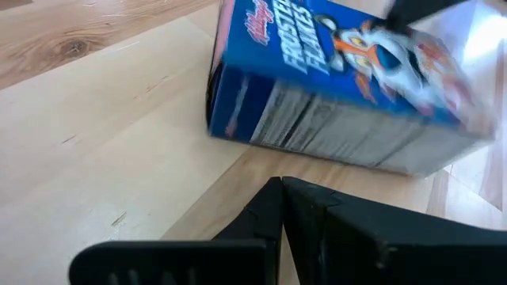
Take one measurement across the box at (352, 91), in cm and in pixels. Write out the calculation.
True span: about 7.3 cm
Edges: (339, 160), (368, 15)
Span in the image = sqrt((368 - 339)^2 + (160 - 15)^2) = 148 px
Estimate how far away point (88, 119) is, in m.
0.10
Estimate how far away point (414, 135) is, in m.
0.10
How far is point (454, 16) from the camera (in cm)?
27.6
